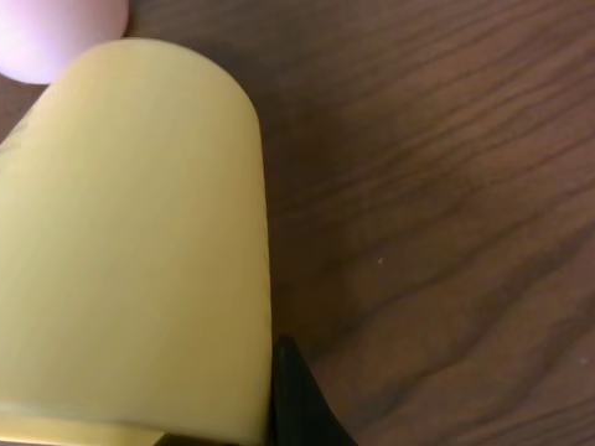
Pick the nearer of point (367,198) and point (176,388). Use a full sentence.
Between point (367,198) and point (176,388), the one more in the foreground is point (176,388).

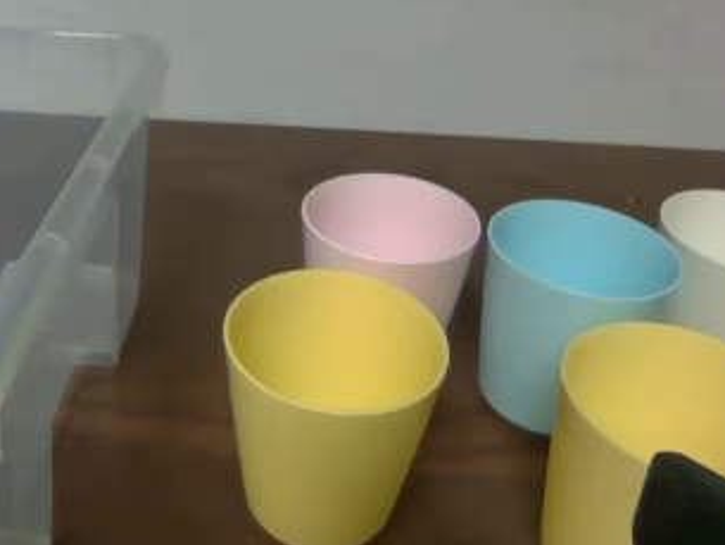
Pick the nearer of point (348,310) and point (260,13). Use a full sentence.
Between point (348,310) and point (260,13), the one more in the foreground is point (348,310).

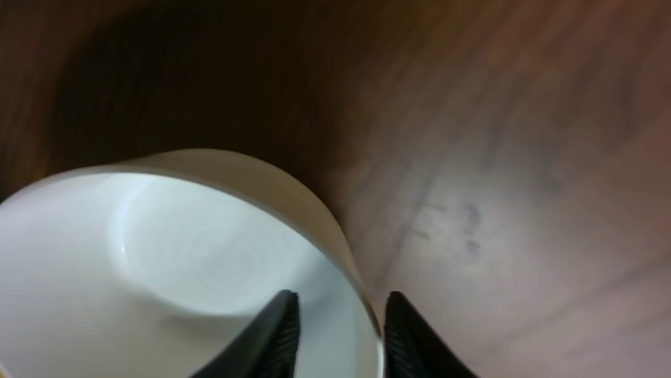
Pick the nearer of point (88,355) and point (287,336). Use a full sentence.
Between point (88,355) and point (287,336), the one more in the foreground is point (287,336).

